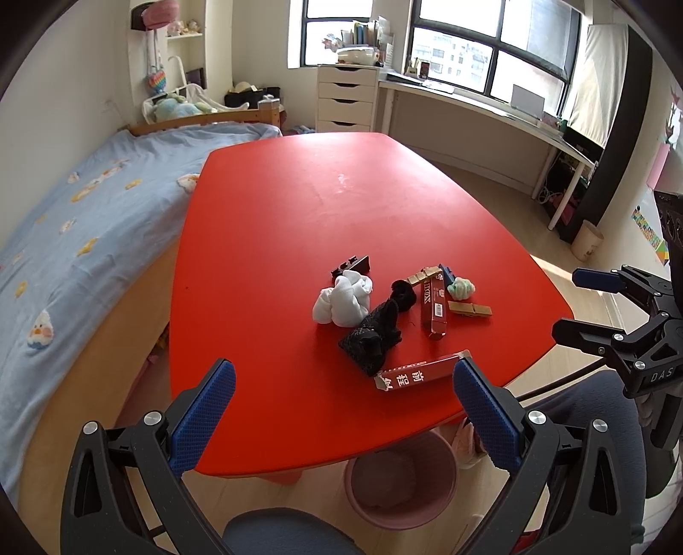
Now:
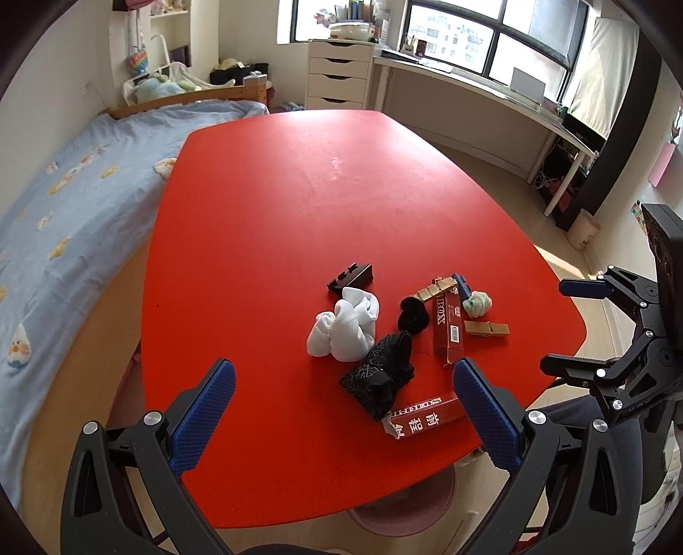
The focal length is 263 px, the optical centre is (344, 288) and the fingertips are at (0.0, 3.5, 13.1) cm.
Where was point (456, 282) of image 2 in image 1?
[441, 270]
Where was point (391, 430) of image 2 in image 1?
[381, 384]
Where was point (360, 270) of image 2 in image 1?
[358, 260]
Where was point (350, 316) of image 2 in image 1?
[347, 286]
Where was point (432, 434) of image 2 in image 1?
[418, 391]
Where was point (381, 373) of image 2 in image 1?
[372, 332]
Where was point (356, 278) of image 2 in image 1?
[355, 266]
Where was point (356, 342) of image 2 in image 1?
[351, 308]
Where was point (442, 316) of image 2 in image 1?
[428, 297]
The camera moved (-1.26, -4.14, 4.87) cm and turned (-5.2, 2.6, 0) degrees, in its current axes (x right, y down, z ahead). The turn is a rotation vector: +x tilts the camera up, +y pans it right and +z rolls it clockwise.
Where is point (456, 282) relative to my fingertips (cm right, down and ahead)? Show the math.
Match in image 1: (441, 270)
Lens distortion: small
Corrected for the turn = (441, 270) rotated by (5.2, -2.6, 0) degrees = (429, 246)
Parallax in y = 246 - 282 = -36 px
Pixels from centre = 246 - 288 = -42 px
Depth = (focal length · move down - pixels from centre · move ahead) / parallax = (263 · (-4.14) - (-42) · 4.87) / (-36) = (-1088.82 - (-204.54)) / (-36) = -884.28 / (-36) = 24.6 cm
Right of the camera ≈ 11.2 cm
Down from the camera ≈ -0.7 cm
From the fingertips = (right, down, depth) - fingertips = (11.2, -0.7, 24.6) - (0.0, 3.5, 13.1) = (11.2, -4.2, 11.5) cm
If I closed now, would that point be between the fingertips? no
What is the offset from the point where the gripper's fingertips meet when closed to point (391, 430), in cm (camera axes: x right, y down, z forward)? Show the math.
Match in image 1: (381, 384)
Lens distortion: too large to triangulate
Depth by eye ≈ 16.8 cm
Right of the camera ≈ 3.4 cm
Down from the camera ≈ 10.2 cm
From the fingertips = (right, down, depth) - fingertips = (3.4, 10.2, 16.8) - (0.0, 3.5, 13.1) = (3.4, 6.7, 3.7) cm
If I closed now, would that point be between the fingertips? no
